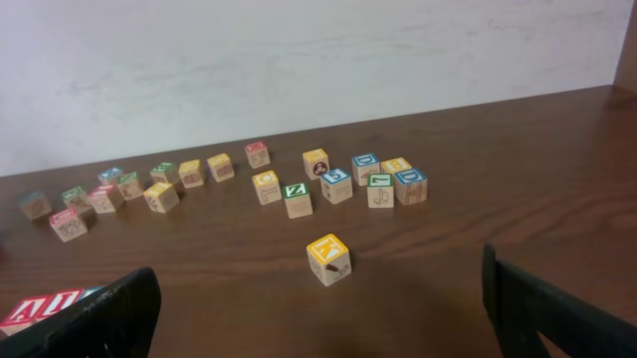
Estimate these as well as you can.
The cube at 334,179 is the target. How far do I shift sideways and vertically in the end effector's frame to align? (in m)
0.022 metres to the right, 0.098 metres down

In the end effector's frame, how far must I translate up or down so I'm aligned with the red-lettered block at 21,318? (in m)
0.160 metres down

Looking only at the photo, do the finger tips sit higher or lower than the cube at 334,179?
lower

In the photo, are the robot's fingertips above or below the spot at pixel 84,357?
above

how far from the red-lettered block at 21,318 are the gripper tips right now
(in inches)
13.1 inches

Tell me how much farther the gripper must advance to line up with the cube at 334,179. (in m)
0.292 metres

